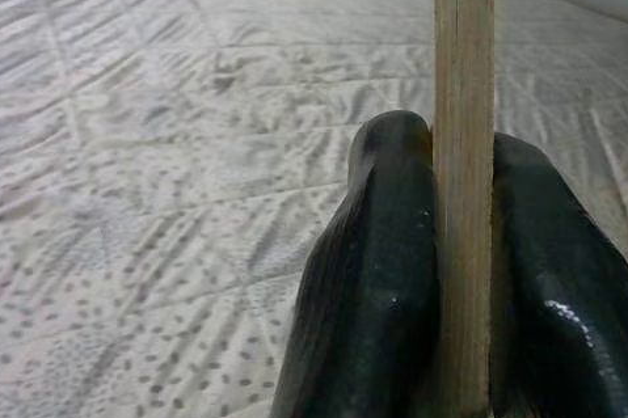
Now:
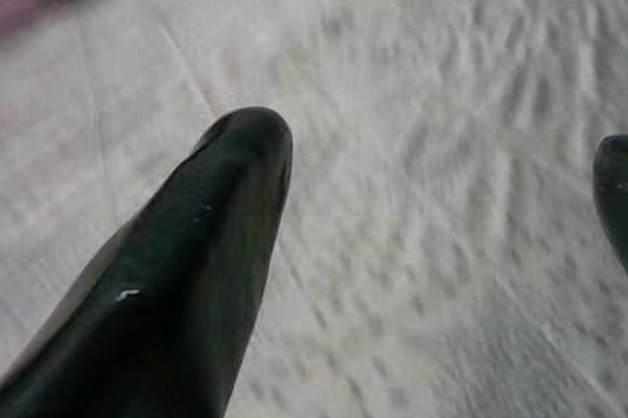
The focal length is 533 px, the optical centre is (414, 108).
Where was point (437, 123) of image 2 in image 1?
[287, 227]
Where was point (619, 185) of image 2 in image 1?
on the gripper
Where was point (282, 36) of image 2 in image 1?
[173, 78]
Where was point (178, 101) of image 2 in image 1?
[52, 134]
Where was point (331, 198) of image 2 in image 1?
[176, 286]
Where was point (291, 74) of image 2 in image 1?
[172, 130]
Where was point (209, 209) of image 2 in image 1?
on the gripper
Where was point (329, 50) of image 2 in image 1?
[214, 111]
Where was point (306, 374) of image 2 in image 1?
out of view
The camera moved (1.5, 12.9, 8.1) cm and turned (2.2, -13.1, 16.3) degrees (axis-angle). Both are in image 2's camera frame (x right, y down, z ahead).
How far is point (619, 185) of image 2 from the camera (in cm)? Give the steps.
Match in image 1: it moves with the camera, so can't triangulate
Depth by eye ~ 9.6 cm
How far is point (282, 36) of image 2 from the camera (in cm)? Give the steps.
Match in image 1: (173, 78)
Lens distortion: small
Corrected for the turn = (173, 78) rotated by (-2.2, 13.1, -16.3) degrees = (311, 147)
Parallax in y = 147 - 36 = 111 px
Pixels from centre = 147 - 108 = 39 px
Depth = (focal length * move down - pixels from centre * move ahead) / parallax = (533 * 12.9 - 39 * 8.1) / 111 = (6875.7 - 315.9) / 111 = 6559.8 / 111 = 59.1 cm
